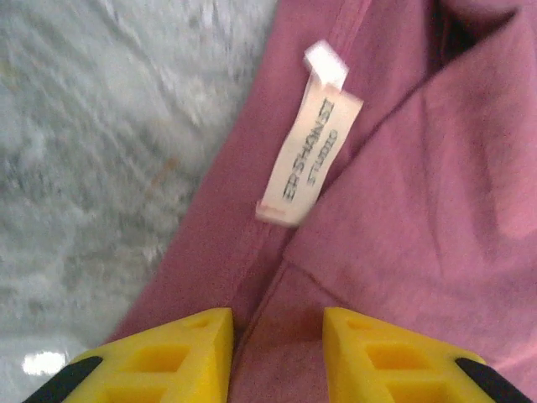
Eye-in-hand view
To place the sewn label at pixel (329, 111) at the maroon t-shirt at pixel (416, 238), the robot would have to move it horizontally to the right in the image.
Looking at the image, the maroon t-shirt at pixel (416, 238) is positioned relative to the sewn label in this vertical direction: down.
